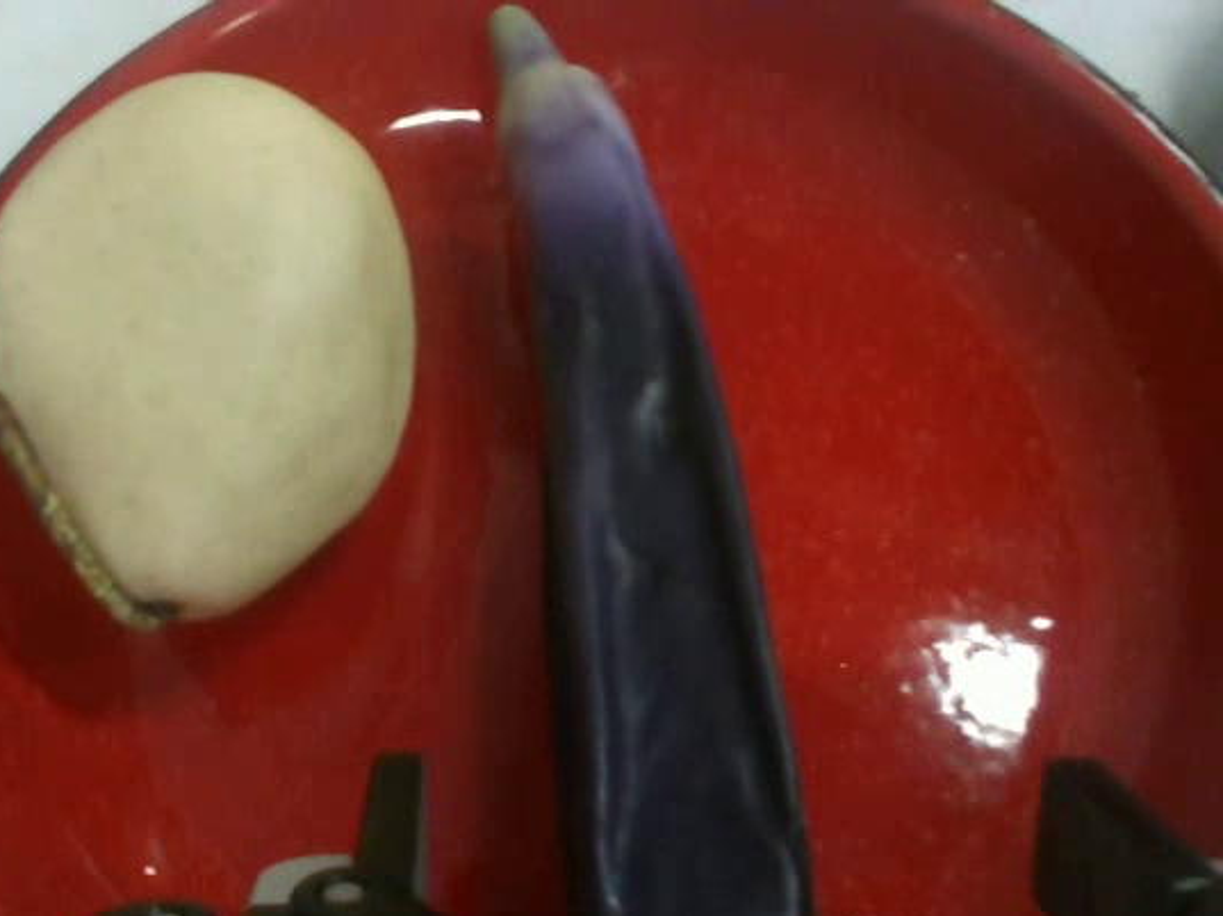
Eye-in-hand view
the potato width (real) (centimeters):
7.4
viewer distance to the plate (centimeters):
26.7
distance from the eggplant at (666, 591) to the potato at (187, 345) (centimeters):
8.1
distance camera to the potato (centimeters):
20.7
